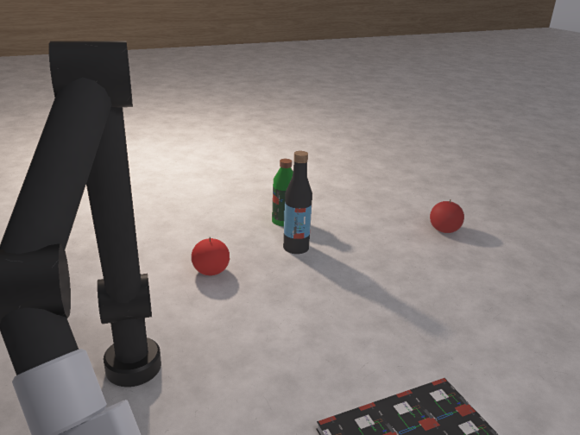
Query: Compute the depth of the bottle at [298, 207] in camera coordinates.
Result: 114.9 centimetres
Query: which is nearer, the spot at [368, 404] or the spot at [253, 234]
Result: The spot at [368, 404]
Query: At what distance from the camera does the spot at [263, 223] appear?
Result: 132.5 centimetres
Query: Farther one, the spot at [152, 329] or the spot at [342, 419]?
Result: The spot at [152, 329]
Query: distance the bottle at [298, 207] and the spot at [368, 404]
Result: 47.6 centimetres
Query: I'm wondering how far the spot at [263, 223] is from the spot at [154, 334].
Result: 46.2 centimetres
